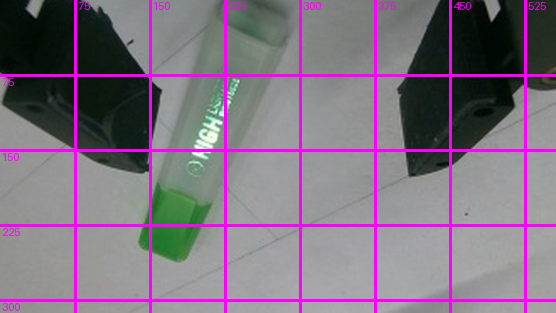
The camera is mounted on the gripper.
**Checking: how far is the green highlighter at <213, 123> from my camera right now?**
About 13cm from the camera.

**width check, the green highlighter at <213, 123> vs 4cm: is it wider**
No

